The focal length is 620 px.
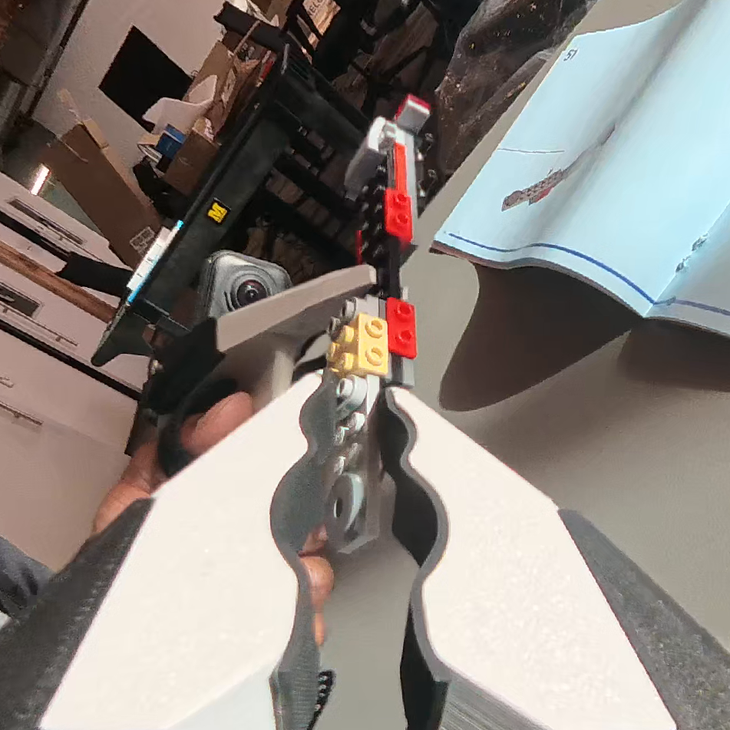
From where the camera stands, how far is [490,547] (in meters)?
0.085

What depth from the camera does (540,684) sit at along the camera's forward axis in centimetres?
6.5

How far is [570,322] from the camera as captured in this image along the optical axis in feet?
0.765

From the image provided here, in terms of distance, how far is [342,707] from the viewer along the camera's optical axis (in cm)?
21.7

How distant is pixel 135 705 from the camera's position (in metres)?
0.062

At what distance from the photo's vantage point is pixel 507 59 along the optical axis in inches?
32.63

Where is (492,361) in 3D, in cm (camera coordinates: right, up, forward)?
(5.4, -0.1, 26.0)

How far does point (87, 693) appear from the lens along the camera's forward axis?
63 millimetres

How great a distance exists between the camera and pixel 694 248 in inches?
7.94

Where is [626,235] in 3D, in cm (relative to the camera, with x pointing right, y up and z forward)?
(8.5, 3.9, 20.5)

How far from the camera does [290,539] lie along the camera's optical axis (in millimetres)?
102

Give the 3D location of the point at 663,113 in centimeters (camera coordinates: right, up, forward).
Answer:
(9.7, 7.9, 21.3)
